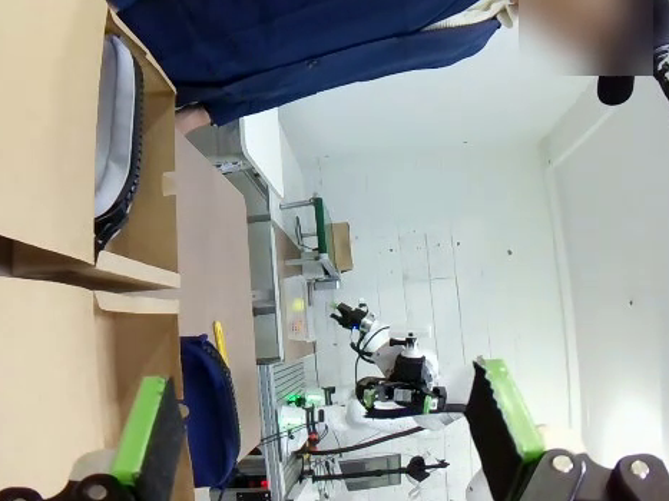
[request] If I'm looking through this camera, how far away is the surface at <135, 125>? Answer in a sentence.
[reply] In camera coordinates, the surface at <135, 125> has a depth of 445mm.
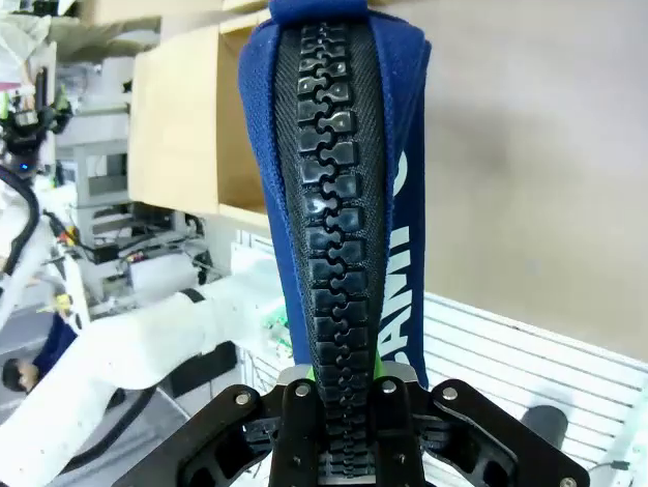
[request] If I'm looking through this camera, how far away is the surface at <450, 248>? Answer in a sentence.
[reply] In camera coordinates, the surface at <450, 248> has a depth of 370mm.
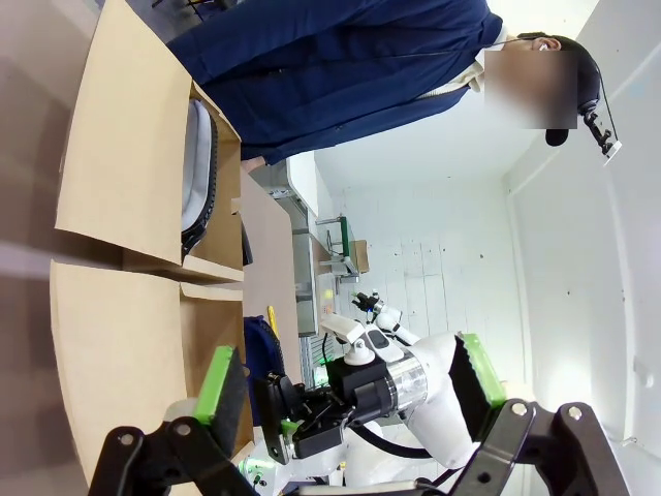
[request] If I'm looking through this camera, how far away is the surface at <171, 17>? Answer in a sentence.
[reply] In camera coordinates, the surface at <171, 17> has a depth of 1654mm.
